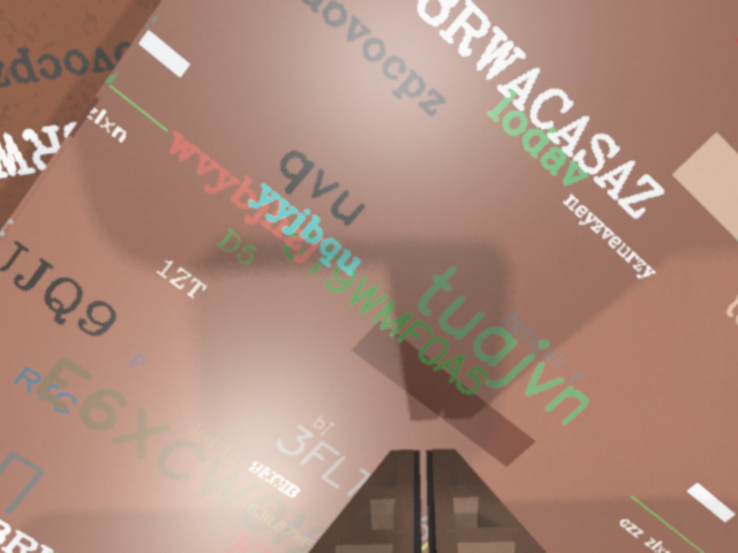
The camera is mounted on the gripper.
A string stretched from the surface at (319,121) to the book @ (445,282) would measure 3.3 cm.
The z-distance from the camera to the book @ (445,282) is 11.4 cm.
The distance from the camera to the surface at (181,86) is 10.4 cm.
